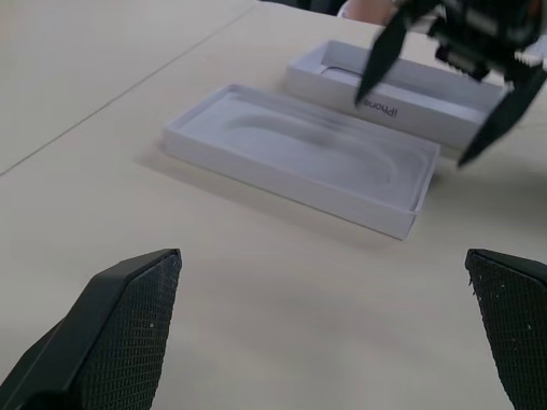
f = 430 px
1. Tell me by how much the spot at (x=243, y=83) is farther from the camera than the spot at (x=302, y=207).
5.0 inches
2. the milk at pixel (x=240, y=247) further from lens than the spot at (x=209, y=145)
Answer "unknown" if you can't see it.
unknown
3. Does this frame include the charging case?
No
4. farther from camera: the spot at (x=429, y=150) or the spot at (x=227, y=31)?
The spot at (x=227, y=31)
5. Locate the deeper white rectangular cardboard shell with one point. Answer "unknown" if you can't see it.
(x=416, y=88)
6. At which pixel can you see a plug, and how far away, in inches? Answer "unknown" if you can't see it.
unknown
